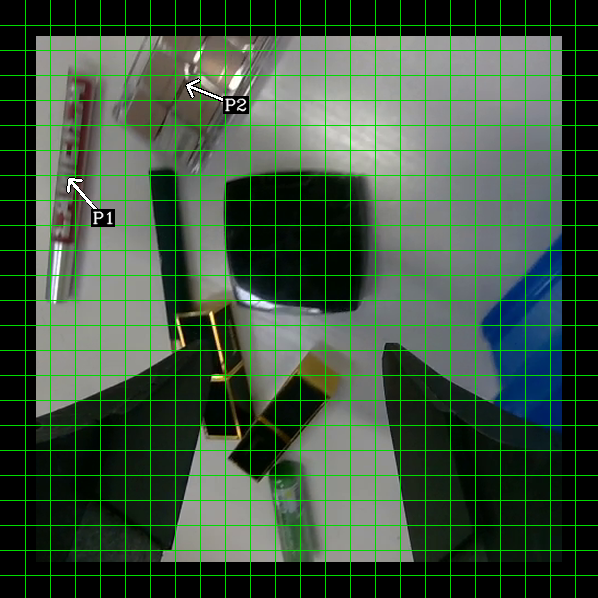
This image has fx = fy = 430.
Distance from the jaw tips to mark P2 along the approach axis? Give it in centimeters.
12.2 cm
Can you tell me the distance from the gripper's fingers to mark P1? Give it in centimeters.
17.2 cm
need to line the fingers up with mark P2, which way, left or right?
Left
